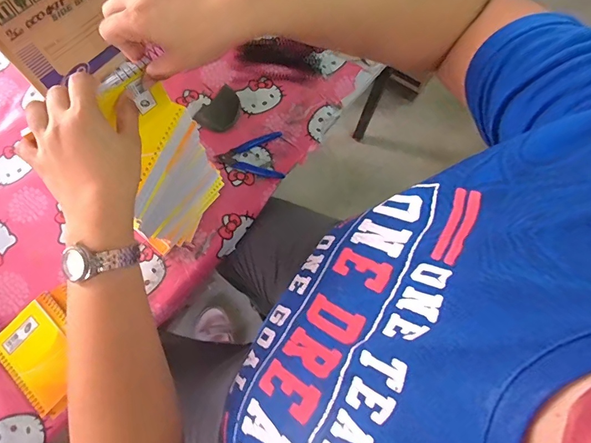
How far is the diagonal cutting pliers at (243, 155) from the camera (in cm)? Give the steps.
Edge pixels: (216, 157), (285, 176)
Real span parallel to the image plane: about 12.4 cm
Apparent span = sqrt((285 - 216)^2 + (176 - 157)^2) = 72 px
Focal length: about 390 px
Depth = focal length * real span / apparent span = 390 * 12.4 / 72 = 67.2 cm
